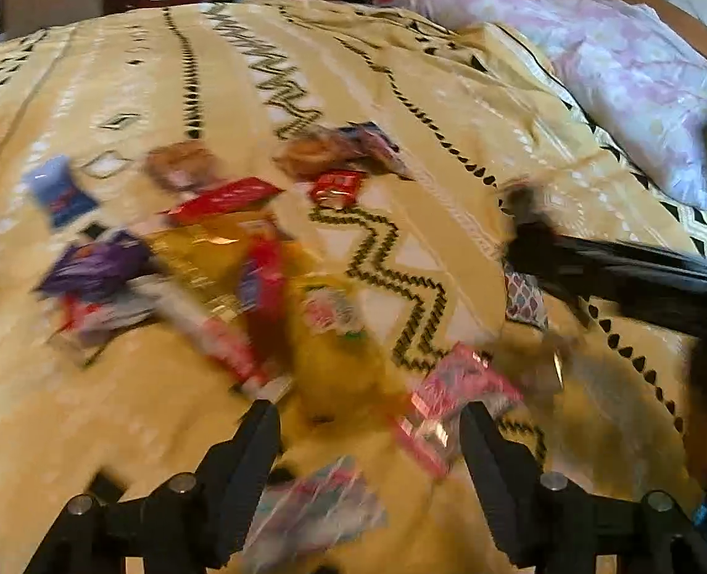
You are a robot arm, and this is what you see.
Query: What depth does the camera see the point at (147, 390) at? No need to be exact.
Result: The camera is separated from the point at (147, 390) by 18 cm.
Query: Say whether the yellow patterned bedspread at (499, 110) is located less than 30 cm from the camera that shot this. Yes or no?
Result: no
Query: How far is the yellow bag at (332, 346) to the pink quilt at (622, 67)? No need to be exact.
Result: The yellow bag at (332, 346) and the pink quilt at (622, 67) sit about 71 cm from each other.
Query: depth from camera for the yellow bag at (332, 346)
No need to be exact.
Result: In this image, the depth of the yellow bag at (332, 346) is roughly 19 cm.
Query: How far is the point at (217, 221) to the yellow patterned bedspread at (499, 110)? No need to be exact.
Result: distance from the point at (217, 221) to the yellow patterned bedspread at (499, 110) is roughly 56 cm
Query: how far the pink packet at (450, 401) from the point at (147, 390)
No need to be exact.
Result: From the pink packet at (450, 401) to the point at (147, 390) it is 17 cm.
